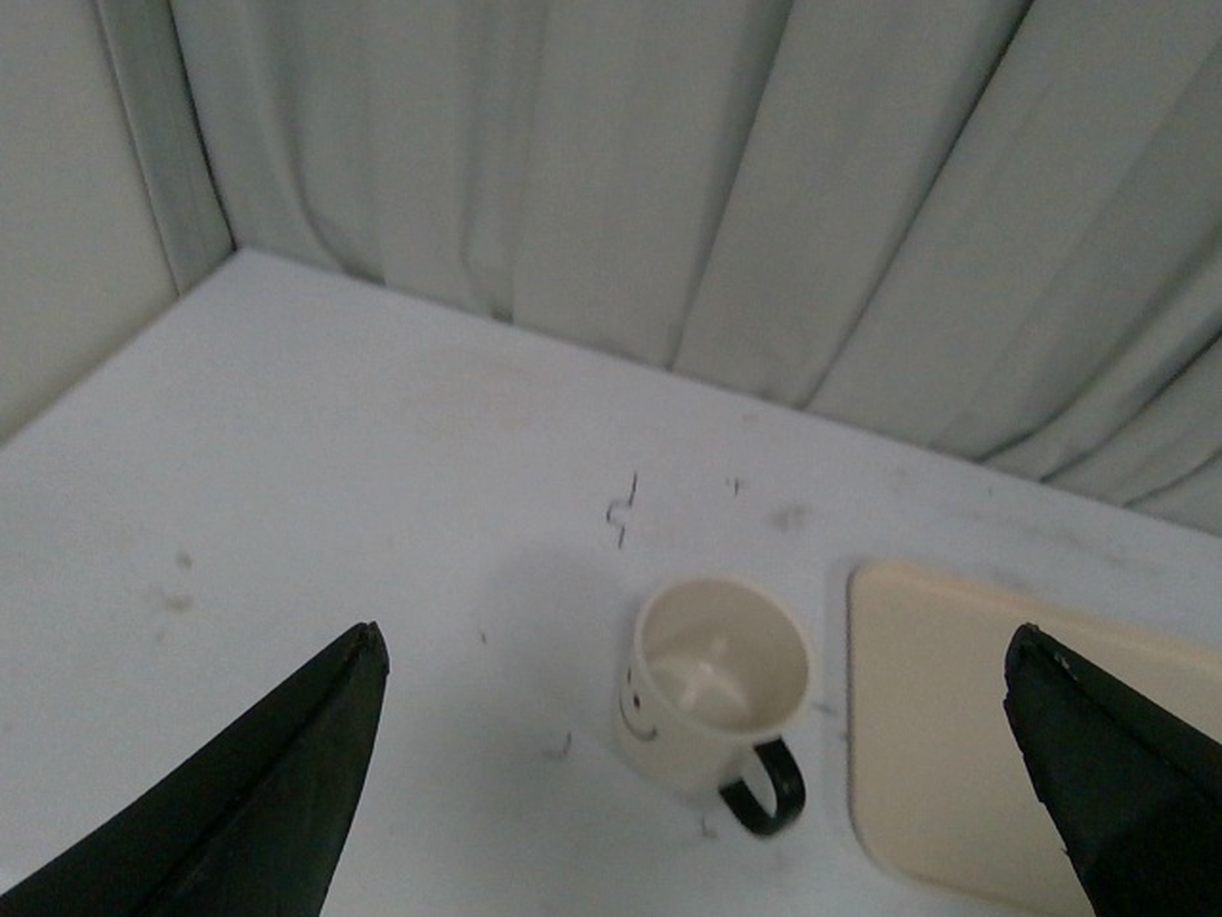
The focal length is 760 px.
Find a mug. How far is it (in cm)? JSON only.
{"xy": [718, 673], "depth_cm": 45.8}
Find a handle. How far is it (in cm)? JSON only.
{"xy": [774, 755], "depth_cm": 35.5}
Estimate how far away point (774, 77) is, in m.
0.432
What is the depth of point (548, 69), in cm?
46.2
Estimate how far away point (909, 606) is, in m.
0.522
